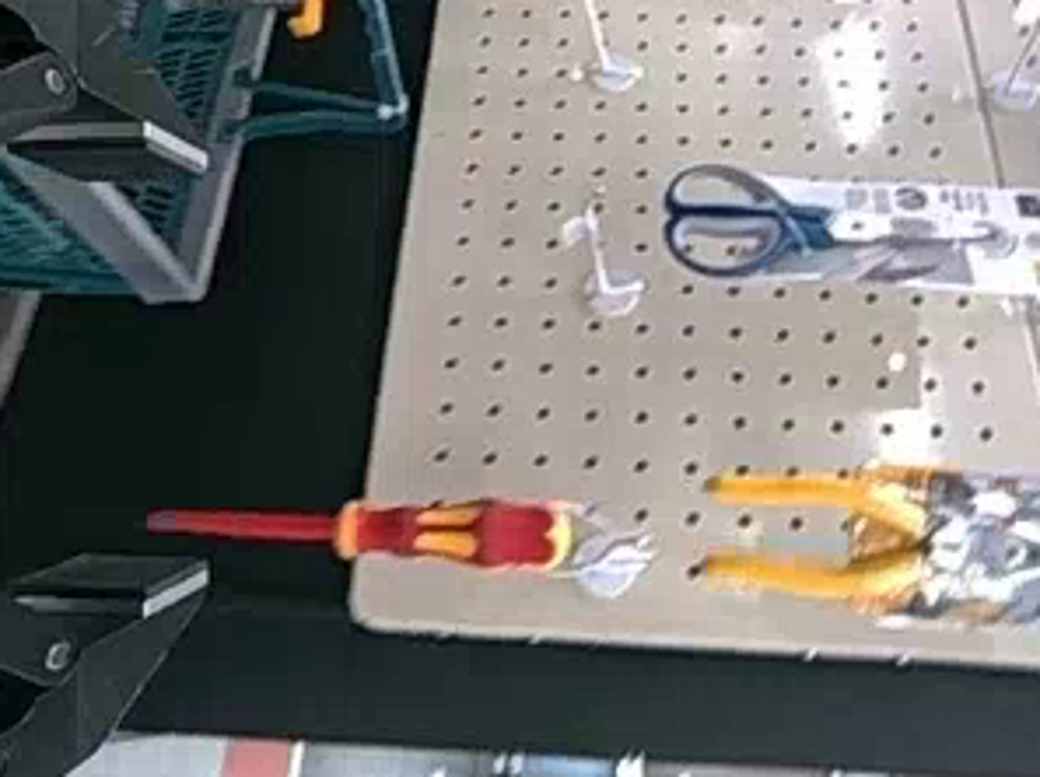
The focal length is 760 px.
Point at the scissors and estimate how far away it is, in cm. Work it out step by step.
Position in the image: (786, 229)
Edge pixels: (666, 220), (995, 227)
Span in the image = sqrt((995 - 666)^2 + (227 - 220)^2) = 329 px
Physical span: about 17.4 cm
Depth = focal length * physical span / span in the image = 760 * 17.4 / 329 = 40.2 cm
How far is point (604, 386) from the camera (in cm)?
45.7
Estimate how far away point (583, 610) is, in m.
0.414
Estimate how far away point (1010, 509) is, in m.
0.327
